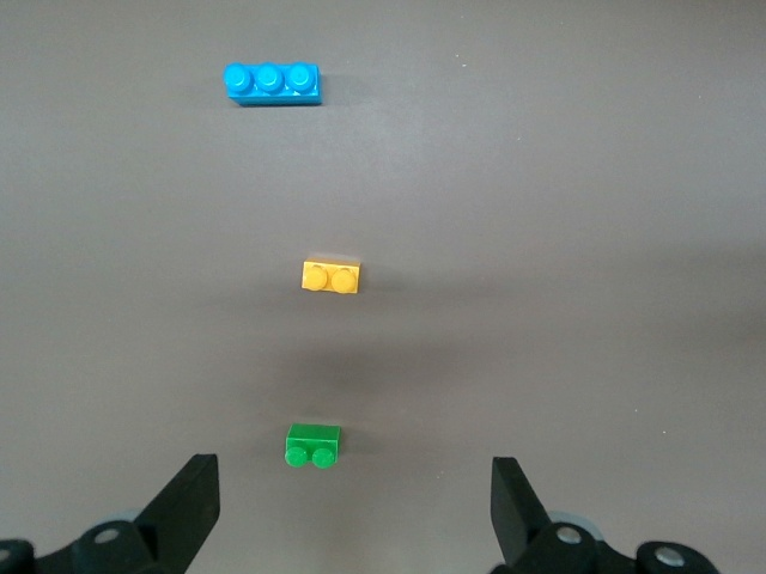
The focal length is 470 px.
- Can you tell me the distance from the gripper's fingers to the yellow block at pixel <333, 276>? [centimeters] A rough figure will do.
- About 37 centimeters
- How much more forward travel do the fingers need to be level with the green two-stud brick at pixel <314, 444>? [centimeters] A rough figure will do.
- About 39 centimeters
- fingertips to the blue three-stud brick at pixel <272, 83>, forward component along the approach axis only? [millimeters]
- About 326 millimeters
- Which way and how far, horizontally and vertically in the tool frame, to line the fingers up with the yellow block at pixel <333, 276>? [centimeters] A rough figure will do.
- Left by 5 centimeters, up by 5 centimeters
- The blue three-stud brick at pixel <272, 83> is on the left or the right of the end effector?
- Left
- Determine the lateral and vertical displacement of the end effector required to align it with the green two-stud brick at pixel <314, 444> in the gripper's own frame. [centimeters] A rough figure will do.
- Left by 8 centimeters, down by 16 centimeters
